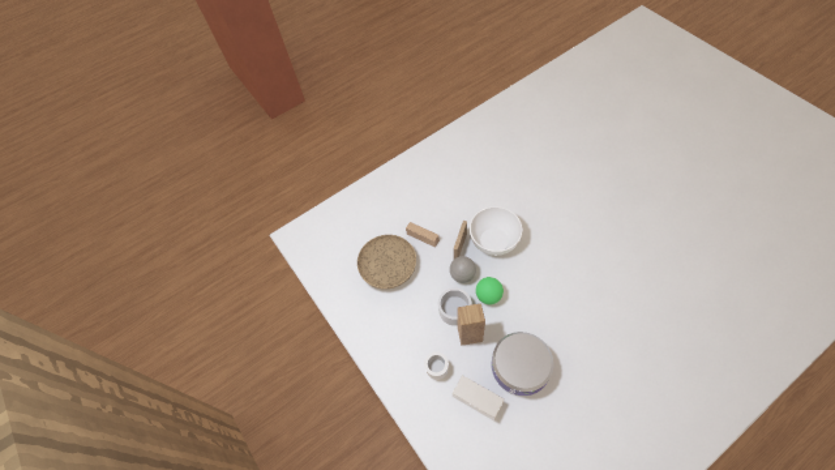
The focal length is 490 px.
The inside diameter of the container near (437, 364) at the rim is 0.025 m.
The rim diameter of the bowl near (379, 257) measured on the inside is 0.094 m.
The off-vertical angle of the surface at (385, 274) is 90°.
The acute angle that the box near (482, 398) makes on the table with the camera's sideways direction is 31°.
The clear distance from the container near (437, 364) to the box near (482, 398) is 0.021 m.
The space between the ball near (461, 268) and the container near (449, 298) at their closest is 0.015 m.
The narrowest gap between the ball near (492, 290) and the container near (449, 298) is 0.012 m.
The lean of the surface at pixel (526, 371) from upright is 90°.
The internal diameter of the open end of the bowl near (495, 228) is 0.080 m.
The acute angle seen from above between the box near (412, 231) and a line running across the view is 30°.
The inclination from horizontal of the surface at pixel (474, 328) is 88°.
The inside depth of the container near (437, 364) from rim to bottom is 0.022 m.
